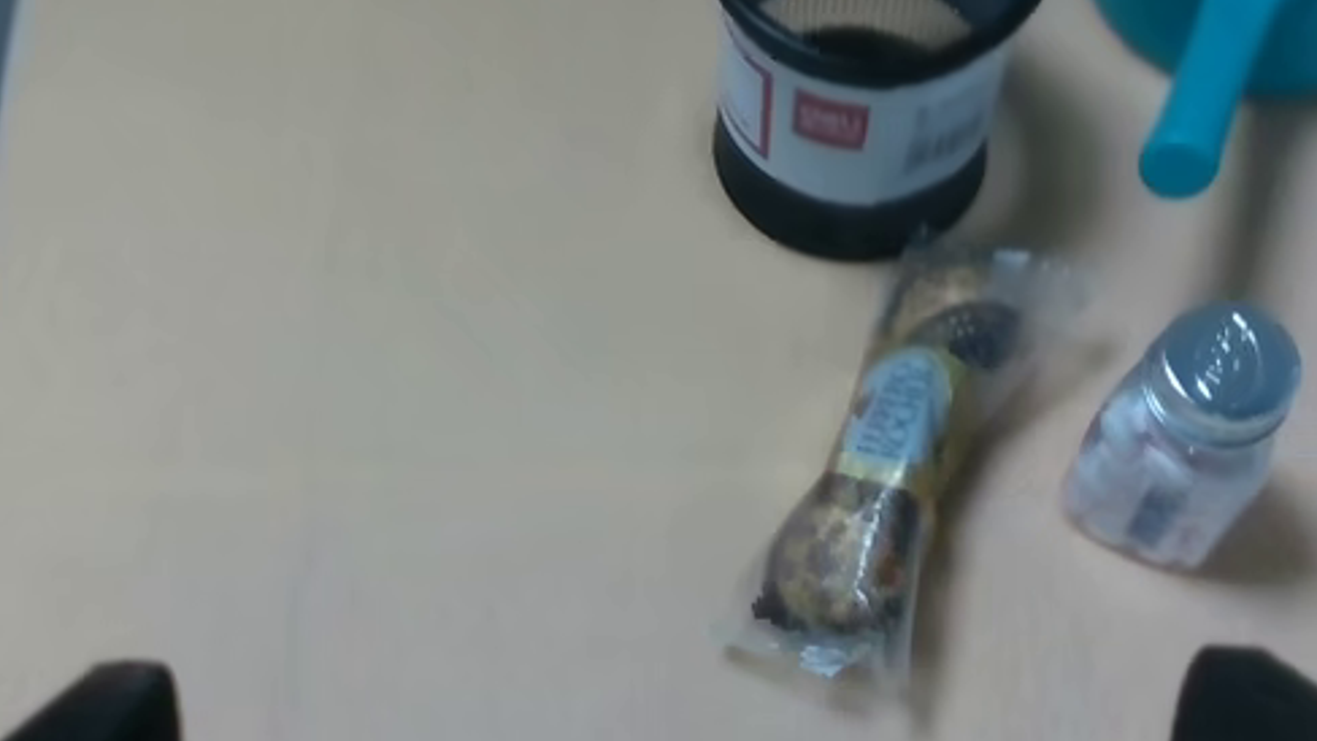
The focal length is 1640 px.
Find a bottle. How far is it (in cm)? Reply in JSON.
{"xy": [1172, 466], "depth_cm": 38.6}
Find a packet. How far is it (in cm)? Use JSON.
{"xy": [972, 317], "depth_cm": 43.0}
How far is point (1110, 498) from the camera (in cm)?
41.4
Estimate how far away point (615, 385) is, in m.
0.47
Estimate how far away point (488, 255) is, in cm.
49.0
